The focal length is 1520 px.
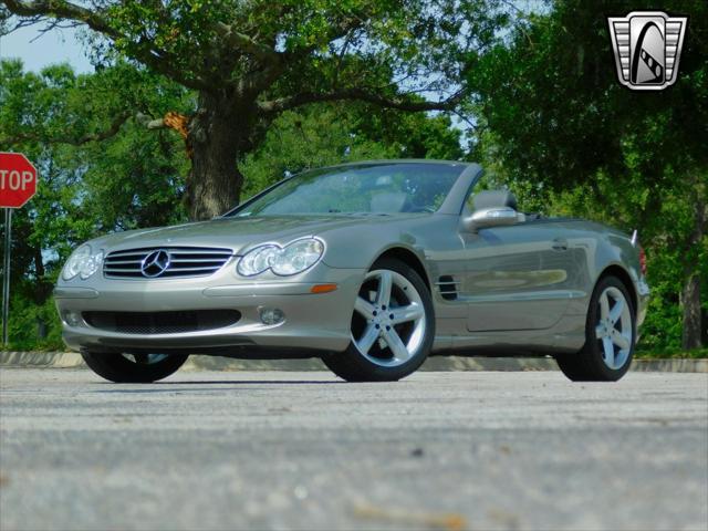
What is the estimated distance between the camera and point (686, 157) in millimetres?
23500

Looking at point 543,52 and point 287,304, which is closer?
point 287,304

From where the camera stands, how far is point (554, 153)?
78.1 ft

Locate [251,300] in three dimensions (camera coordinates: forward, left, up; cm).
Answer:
(891, 60, -21)

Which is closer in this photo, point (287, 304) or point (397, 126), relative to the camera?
point (287, 304)

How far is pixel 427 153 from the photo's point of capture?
195ft

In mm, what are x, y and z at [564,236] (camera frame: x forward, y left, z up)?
(10727, -1492, 208)

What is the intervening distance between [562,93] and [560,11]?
1.54m

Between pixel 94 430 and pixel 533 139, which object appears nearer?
pixel 94 430

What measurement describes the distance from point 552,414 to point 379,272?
11.9 feet

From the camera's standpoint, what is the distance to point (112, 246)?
9656mm

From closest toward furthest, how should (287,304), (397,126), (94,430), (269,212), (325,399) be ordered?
(94,430), (325,399), (287,304), (269,212), (397,126)

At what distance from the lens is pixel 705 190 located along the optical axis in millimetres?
37250

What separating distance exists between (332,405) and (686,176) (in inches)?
1008

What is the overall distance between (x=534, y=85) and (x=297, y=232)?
14.7 meters

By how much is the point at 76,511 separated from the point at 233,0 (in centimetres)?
1942

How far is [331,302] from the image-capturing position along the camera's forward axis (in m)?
8.99

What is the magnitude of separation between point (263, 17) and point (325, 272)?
43.3 feet

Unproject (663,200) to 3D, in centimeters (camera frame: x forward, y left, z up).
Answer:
(4028, -822, 172)

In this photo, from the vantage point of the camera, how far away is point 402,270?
9.38m

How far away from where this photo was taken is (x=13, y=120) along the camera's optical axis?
33875 mm

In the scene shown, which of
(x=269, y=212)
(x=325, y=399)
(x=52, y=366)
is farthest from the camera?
(x=52, y=366)

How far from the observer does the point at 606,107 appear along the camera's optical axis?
22734 millimetres
